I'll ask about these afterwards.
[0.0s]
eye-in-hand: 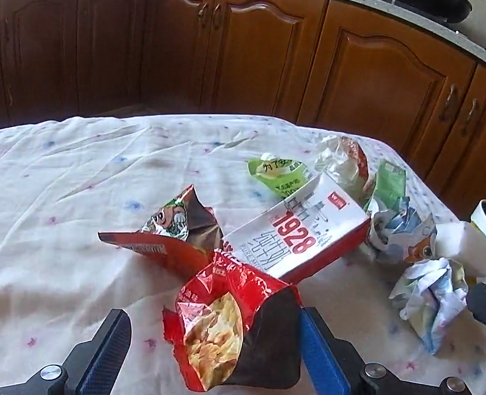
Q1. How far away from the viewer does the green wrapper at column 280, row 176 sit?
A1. ~31.2 centimetres

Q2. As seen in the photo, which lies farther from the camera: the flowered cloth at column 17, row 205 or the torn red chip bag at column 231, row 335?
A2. the flowered cloth

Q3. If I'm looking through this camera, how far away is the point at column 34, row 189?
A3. ~24.9 centimetres

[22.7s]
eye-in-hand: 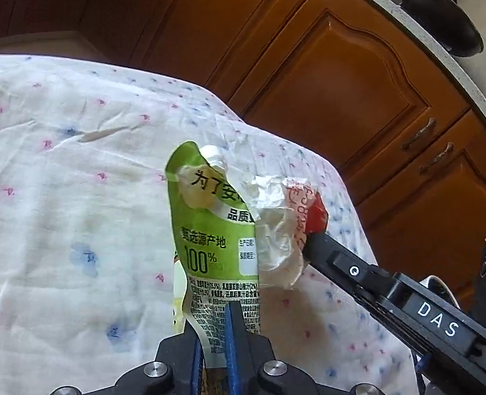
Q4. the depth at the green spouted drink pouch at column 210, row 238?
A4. ~11.2 centimetres

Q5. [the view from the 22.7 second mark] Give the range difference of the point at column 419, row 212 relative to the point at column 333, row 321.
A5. ~39.0 centimetres

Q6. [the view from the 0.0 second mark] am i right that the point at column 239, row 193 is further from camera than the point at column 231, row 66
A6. no

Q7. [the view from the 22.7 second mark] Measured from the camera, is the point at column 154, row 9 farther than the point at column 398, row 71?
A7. yes

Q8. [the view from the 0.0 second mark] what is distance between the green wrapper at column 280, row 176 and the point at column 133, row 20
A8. ~123.9 centimetres

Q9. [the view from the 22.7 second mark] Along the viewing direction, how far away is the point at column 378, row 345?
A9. ~21.1 centimetres

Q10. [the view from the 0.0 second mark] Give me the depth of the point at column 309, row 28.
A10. ~82.1 centimetres

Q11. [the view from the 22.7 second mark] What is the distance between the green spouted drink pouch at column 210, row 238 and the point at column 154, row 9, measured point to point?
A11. ~99.7 centimetres

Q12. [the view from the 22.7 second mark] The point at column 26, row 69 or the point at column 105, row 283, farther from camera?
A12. the point at column 26, row 69

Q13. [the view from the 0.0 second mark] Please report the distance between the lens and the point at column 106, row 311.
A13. ~17.1 centimetres

